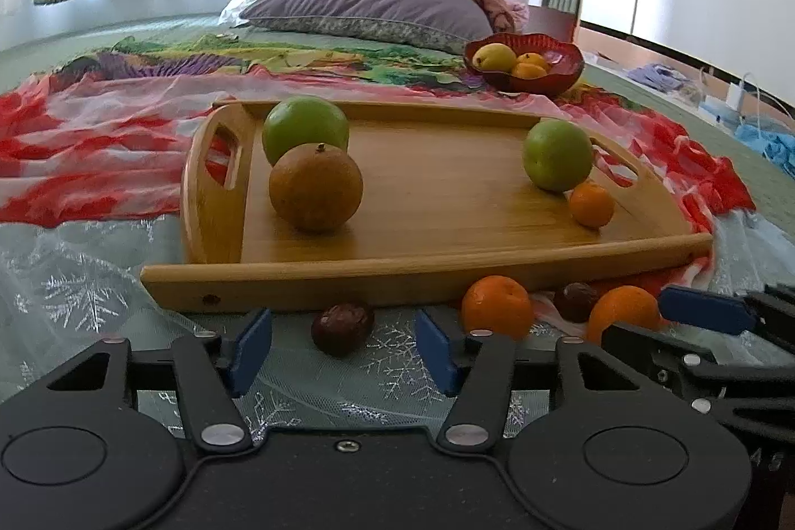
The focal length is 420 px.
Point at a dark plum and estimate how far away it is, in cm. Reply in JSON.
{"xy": [341, 328], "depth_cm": 16.7}
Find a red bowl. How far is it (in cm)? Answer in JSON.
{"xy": [556, 77], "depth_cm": 57.5}
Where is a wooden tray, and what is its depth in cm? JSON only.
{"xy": [461, 208], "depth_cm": 27.3}
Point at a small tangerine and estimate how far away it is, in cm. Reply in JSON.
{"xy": [592, 205], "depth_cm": 25.4}
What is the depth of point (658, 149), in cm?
46.1
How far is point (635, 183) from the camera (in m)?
0.310
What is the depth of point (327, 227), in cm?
22.7
